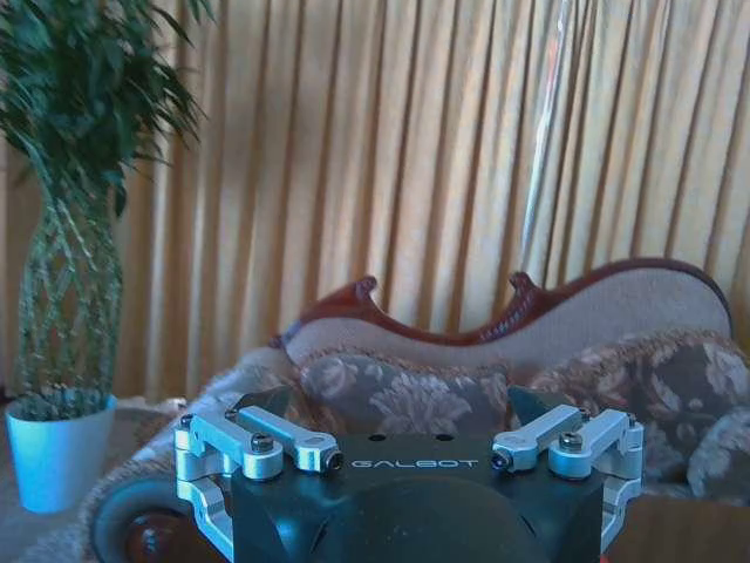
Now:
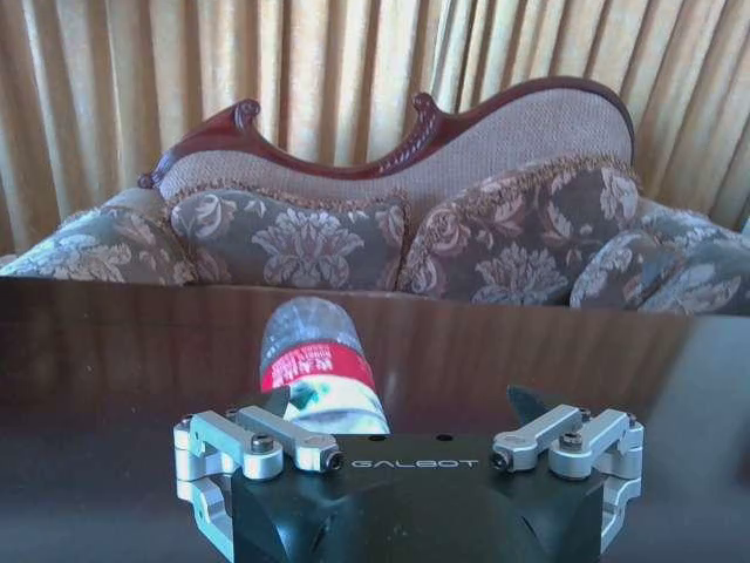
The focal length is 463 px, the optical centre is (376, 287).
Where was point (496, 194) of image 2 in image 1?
[597, 365]
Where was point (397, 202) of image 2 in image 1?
[500, 369]
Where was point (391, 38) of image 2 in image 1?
[485, 223]
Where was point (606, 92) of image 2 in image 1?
[694, 270]
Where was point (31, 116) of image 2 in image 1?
[183, 284]
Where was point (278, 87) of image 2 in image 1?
[385, 262]
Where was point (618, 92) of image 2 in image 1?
[703, 267]
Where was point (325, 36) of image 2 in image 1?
[427, 223]
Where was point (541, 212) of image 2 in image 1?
[646, 385]
